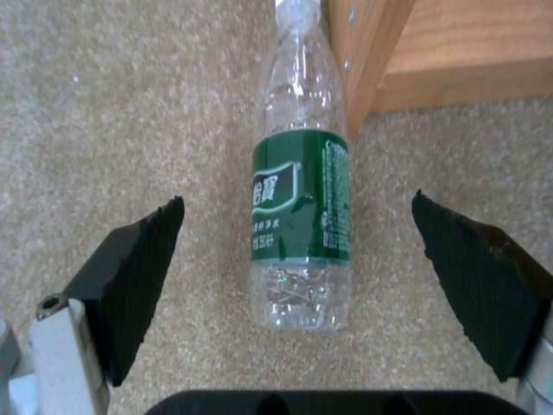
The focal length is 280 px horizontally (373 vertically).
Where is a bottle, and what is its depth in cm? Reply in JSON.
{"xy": [300, 271], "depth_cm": 15.9}
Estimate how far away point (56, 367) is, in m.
0.060
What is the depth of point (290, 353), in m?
0.211
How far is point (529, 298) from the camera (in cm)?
7.1
